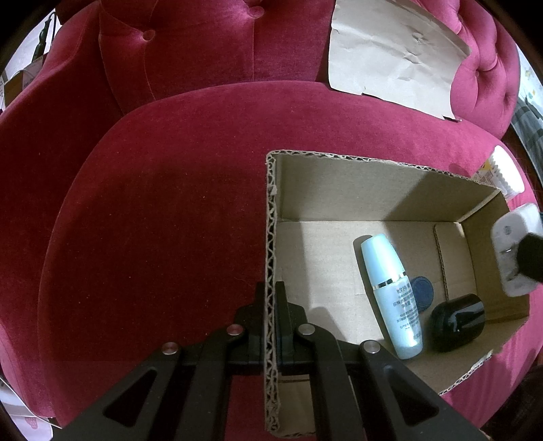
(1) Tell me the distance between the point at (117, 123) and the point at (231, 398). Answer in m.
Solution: Approximately 0.399 m
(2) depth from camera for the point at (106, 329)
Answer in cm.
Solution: Approximately 11.6 cm
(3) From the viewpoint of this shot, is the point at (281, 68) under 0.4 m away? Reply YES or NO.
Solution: YES
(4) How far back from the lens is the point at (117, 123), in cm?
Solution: Approximately 24.7 cm
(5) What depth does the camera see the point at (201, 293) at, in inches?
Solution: Approximately 5.2 in
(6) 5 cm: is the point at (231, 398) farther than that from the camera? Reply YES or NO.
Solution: YES
